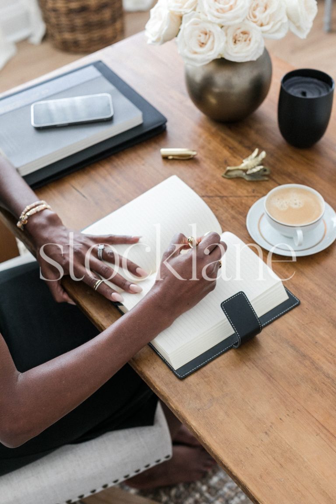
the smartphone depth (m): 1.44
distance from camera to the lined notebook page located at (157, 222) (m): 1.27
farther target (the round metal vase located at (229, 87), the surface at (246, 392)): round metal vase located at (229, 87)
distance camera to the surface at (211, 83) (m): 1.38
camera range to the surface at (142, 361) (m): 1.16
depth of the black leather journal cover located at (105, 145) (m): 1.43
